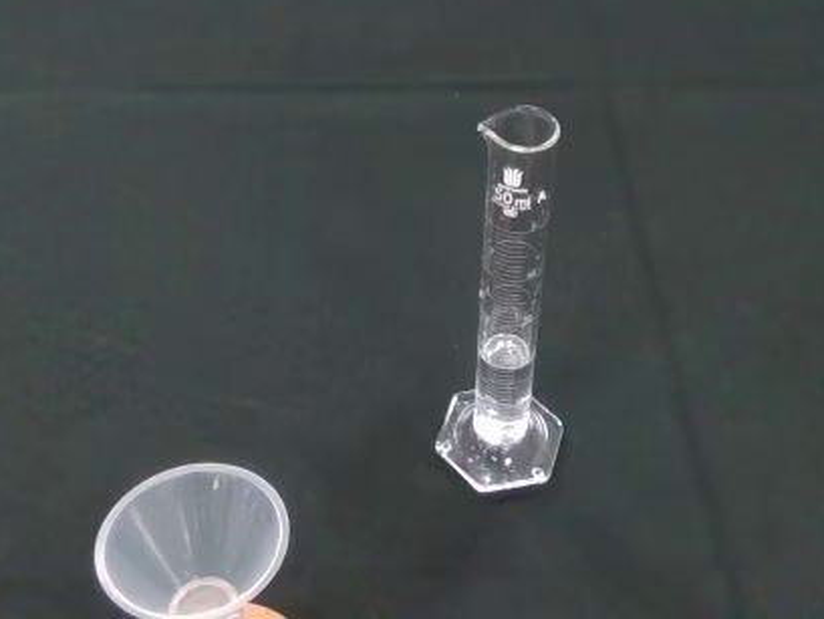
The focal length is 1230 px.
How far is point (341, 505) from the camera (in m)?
0.567
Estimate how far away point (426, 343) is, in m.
0.640
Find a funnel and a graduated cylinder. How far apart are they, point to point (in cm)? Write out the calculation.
Funnel: at (196, 547), depth ≈ 43.3 cm
Graduated cylinder: at (510, 301), depth ≈ 51.8 cm
Gap across the image ≈ 13.8 cm
Depth gap = 51.8 − 43.3 = 8.5 cm
Straight-line distance = √(gap across the image² + depth gap²) = √(13.8² + 8.5²) = 16.2 cm
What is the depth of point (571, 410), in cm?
61.0
